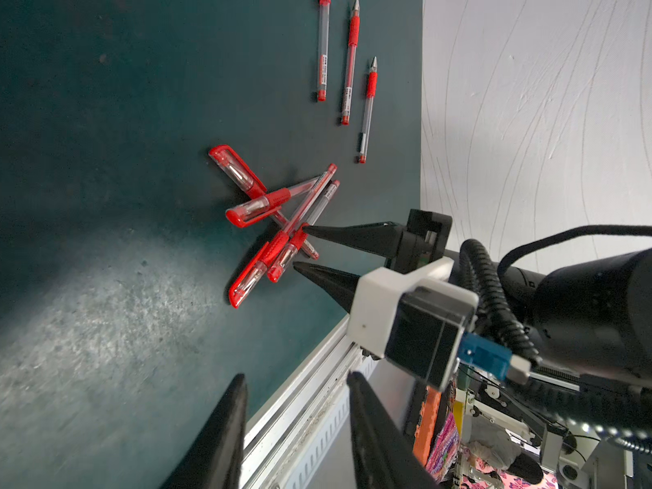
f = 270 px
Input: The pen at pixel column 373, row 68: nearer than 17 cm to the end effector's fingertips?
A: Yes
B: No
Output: B: No
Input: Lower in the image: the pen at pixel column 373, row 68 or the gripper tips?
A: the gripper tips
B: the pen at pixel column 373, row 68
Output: A: the gripper tips
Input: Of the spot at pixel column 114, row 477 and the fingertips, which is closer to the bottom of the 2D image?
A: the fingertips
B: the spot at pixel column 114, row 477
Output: B: the spot at pixel column 114, row 477
